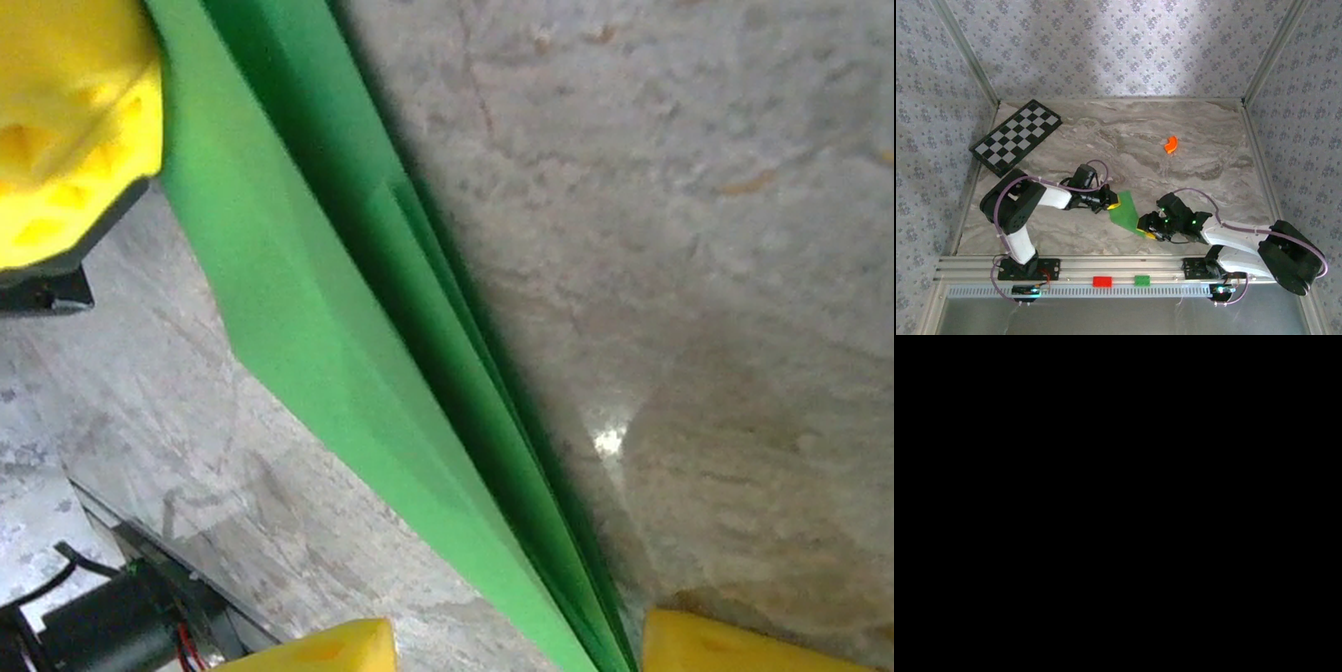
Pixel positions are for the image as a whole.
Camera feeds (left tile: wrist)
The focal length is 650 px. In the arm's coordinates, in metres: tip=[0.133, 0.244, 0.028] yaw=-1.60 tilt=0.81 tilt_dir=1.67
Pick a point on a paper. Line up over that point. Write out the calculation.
Paper: pixel (313, 318)
Where the gripper would land: (577, 598)
Error right in the picture ≈ -0.067 m
Error up in the picture ≈ 0.028 m
Picture right, in the arm's axes = (cos(yaw), sin(yaw)) = (cos(-1.60), sin(-1.60)) = (-0.029, -1.000)
Picture up, in the arm's axes = (-sin(yaw), cos(yaw)) = (1.000, -0.029)
Move = error right × picture right + error up × picture up = -0.067 × (-0.029, -1.000) + 0.028 × (1.000, -0.029) = (0.030, 0.066) m
Goal = tip + move = (0.133, 0.244) + (0.030, 0.066) = (0.163, 0.310) m
Length of the move = √(0.030² + 0.066²) = 0.072 m
Lined up to begin with (within 0.02 m)? 0.072 ≥ 0.02, so no
